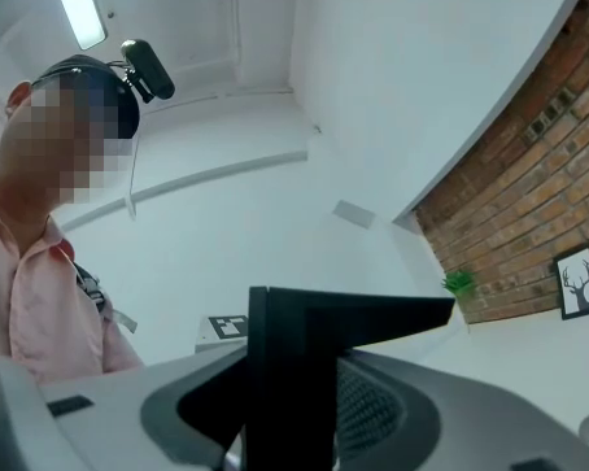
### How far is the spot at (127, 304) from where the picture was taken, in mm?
821

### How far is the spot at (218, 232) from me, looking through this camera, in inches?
41

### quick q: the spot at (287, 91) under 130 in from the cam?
Yes.

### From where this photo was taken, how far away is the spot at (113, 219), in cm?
102

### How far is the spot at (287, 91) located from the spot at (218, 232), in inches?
61

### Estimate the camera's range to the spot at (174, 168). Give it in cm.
119

